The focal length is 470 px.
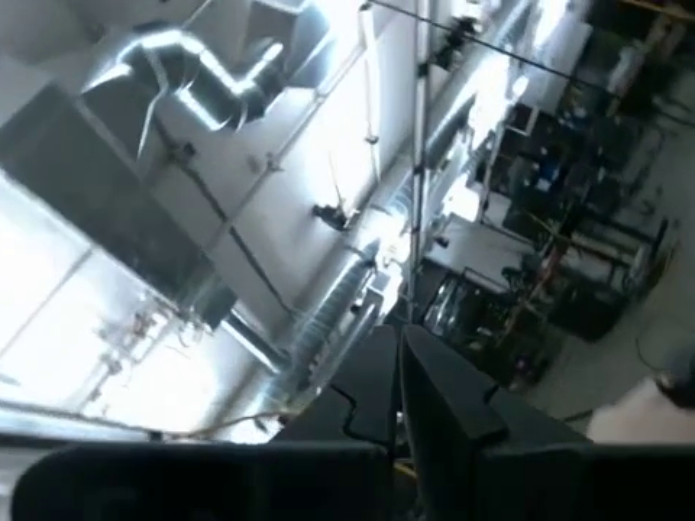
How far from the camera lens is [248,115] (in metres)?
2.82

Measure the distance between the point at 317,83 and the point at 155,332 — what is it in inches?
77.40

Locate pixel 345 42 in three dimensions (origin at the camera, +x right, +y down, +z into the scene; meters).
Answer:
(-0.013, -1.511, 3.271)

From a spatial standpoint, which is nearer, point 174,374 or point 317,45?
point 317,45

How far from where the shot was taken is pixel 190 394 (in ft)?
11.76

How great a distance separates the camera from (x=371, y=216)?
4.41 meters

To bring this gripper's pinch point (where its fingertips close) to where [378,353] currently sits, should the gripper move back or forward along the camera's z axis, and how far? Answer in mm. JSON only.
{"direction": "back", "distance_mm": 20}

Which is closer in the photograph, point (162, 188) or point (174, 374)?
point (162, 188)

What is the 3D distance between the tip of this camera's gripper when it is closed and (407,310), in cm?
457.3

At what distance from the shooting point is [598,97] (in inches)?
152.44

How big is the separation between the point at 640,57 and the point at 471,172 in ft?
5.23

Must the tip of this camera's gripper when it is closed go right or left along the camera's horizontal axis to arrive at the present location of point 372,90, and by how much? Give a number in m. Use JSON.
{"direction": "right", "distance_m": 0.190}

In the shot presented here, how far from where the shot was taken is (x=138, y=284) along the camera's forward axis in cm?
286.2

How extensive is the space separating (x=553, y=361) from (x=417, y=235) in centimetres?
164.3

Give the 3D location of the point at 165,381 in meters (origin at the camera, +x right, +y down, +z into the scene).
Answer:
(-1.294, 0.863, 3.379)

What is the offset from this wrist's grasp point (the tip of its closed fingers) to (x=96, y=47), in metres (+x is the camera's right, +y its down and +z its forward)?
(-1.197, -1.026, 2.137)

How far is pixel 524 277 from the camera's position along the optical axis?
420.5 cm

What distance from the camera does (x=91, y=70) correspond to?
2.21m

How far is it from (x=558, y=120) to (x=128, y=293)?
3.63 meters

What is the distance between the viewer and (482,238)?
4343 millimetres

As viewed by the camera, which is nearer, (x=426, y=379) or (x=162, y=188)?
(x=426, y=379)

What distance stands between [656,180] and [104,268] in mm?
4044

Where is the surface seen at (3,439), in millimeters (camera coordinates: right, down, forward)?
(-1433, 746, 1980)

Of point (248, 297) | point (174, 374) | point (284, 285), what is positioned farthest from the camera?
point (284, 285)

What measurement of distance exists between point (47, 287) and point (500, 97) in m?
3.74

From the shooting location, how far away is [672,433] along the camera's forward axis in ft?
1.31

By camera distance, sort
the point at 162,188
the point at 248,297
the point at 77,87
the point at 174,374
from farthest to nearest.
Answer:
the point at 248,297
the point at 174,374
the point at 162,188
the point at 77,87
